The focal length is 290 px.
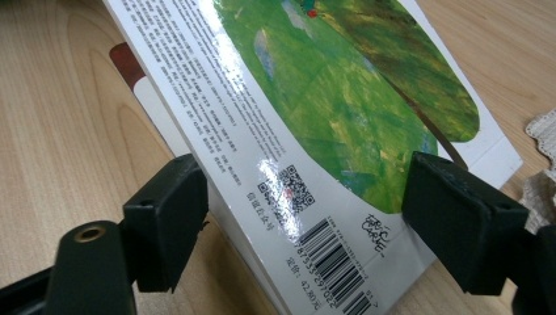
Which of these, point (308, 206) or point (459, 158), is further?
point (459, 158)

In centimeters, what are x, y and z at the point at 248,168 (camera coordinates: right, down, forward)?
(-0.9, 0.4, 9.3)

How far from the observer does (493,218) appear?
60 mm

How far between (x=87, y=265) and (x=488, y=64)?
252 millimetres

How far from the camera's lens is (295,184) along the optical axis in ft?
0.32

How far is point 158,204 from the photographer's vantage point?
0.06 m

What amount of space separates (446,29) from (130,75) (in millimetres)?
229

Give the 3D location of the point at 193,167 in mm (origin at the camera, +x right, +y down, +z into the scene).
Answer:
(-23, 3, 80)

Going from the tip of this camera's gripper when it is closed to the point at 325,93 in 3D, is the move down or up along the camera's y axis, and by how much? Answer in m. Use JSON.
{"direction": "up", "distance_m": 0.030}

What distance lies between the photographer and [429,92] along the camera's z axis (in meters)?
0.12

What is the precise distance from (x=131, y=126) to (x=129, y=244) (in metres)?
0.09

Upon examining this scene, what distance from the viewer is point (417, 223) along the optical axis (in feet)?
0.28

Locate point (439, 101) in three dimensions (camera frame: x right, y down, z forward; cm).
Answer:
(7.1, -2.4, 12.4)

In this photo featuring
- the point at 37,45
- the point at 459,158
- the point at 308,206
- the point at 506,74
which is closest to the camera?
the point at 308,206

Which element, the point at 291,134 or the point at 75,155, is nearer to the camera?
the point at 291,134

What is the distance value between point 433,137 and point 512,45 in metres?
0.17

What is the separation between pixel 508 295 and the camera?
10.7 cm

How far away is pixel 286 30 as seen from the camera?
10.8 centimetres

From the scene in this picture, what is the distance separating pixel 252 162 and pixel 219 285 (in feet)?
0.16

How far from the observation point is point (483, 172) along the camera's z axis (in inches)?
4.72

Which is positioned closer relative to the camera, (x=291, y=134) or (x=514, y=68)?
(x=291, y=134)

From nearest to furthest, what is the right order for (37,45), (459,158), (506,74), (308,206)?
(308,206) < (459,158) < (37,45) < (506,74)

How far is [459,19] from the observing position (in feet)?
0.76

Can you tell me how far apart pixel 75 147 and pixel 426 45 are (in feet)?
0.55

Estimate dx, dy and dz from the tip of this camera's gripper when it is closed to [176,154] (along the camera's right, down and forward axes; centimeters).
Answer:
(-5.5, -0.8, 1.7)

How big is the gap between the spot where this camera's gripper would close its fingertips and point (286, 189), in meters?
0.02

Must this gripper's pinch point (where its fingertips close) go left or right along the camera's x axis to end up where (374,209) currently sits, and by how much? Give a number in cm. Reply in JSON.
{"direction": "right", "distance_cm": 2.6}
